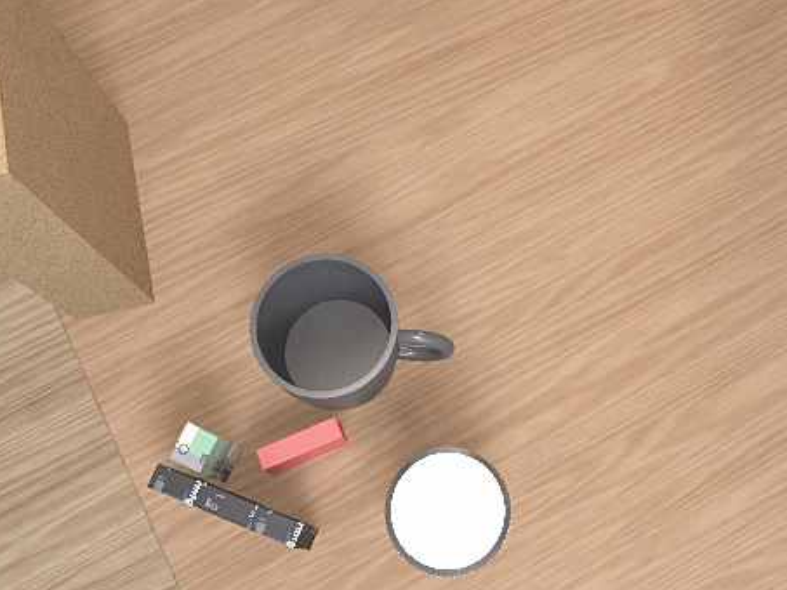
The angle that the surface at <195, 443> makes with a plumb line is 90°.
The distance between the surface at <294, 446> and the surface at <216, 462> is 5 cm.
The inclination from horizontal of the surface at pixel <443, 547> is 0°.
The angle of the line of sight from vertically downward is 15°.
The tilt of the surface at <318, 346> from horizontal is 0°.
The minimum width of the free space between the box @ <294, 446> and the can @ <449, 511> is 5 cm.
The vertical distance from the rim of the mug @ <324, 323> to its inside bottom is 9 cm.
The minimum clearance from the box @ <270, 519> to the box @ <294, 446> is 2 cm.
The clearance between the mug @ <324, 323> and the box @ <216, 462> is 5 cm.
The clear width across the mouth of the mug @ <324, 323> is 9 cm.
